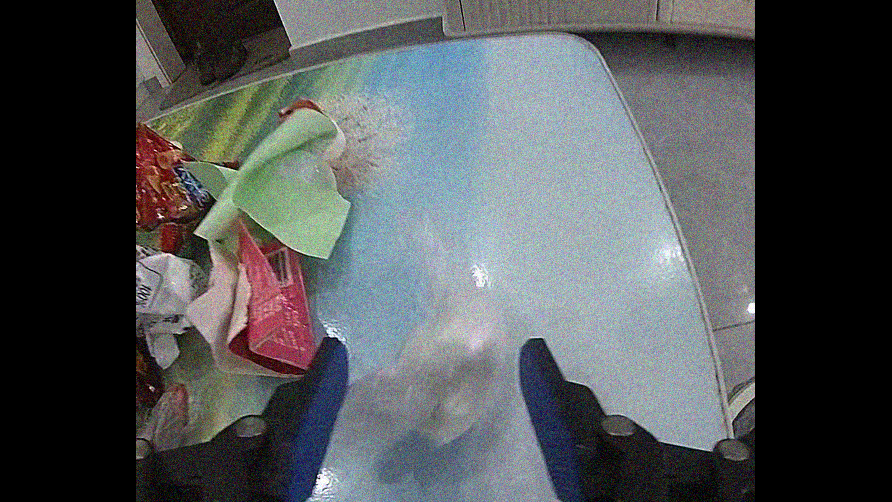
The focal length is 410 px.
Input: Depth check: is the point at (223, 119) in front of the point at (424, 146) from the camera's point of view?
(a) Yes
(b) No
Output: b
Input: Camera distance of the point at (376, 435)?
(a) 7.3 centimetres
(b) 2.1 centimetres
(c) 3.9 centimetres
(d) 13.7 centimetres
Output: d
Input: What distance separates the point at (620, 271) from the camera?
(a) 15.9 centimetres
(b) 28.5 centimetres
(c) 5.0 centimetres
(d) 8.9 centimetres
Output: a
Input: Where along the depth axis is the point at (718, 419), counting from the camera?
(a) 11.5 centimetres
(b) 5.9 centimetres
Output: a
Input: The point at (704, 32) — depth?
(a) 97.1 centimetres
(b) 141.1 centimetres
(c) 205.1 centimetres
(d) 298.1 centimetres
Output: a
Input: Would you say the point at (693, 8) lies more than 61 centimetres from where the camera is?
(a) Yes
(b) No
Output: a
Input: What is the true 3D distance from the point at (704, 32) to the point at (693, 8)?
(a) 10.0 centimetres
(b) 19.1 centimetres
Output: a
